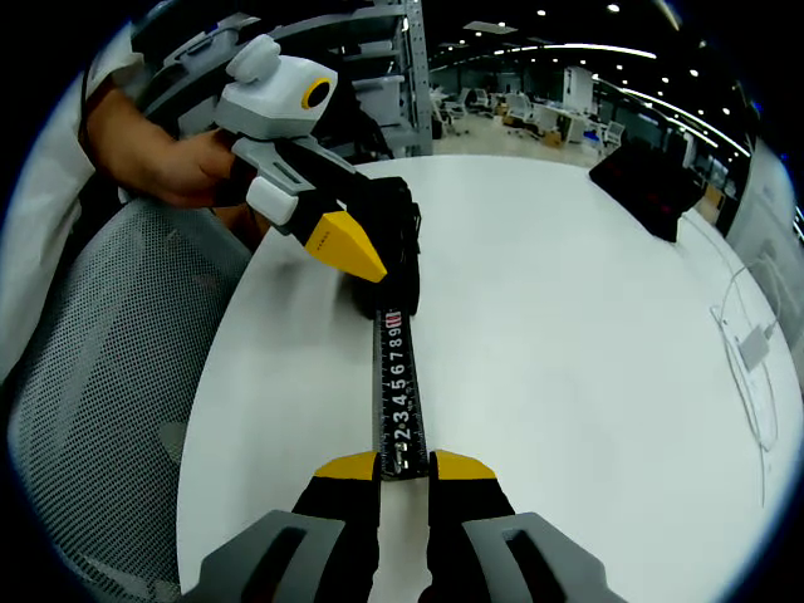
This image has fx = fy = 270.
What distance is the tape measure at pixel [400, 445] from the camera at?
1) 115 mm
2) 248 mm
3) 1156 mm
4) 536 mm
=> 1
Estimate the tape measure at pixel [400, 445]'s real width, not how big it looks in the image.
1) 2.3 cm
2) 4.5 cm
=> 1
